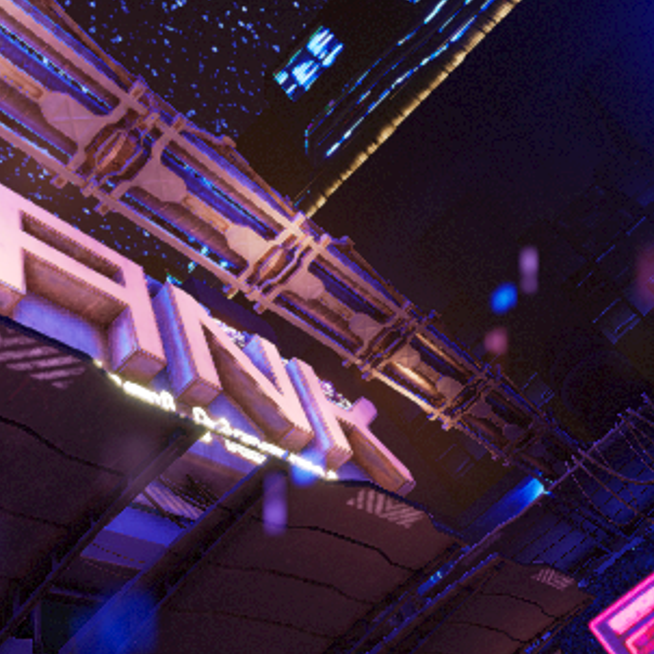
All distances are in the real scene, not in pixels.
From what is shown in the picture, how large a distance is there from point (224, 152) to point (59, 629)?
12.7m

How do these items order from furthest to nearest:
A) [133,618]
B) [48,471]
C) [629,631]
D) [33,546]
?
[629,631] > [133,618] > [33,546] > [48,471]

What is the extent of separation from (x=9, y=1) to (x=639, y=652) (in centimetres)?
2061

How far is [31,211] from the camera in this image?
45.7 feet

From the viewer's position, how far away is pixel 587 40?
7293cm

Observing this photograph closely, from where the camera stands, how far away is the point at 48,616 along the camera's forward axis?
10412 millimetres

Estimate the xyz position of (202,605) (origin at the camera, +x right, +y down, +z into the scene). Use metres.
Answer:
(-1.50, 3.51, 8.78)

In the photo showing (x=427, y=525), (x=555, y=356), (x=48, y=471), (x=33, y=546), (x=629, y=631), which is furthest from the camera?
(x=555, y=356)

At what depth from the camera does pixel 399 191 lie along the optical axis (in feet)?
262

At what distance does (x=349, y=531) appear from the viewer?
8832 mm

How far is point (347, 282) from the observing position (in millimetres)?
21259

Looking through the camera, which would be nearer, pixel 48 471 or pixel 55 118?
pixel 48 471

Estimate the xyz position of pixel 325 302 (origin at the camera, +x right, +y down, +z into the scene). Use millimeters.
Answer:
(124, -693, 21028)

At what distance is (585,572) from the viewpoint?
1850 cm

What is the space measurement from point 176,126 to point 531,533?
42.7ft

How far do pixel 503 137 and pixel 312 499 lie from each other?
75.0m

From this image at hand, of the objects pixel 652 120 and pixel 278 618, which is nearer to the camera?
pixel 278 618

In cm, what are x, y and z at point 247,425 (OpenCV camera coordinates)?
(-159, 217, 1523)

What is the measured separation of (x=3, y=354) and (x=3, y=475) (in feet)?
4.66

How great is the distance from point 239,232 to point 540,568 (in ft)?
37.6

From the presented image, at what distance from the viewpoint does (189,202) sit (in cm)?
1789

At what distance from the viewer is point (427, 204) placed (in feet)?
259
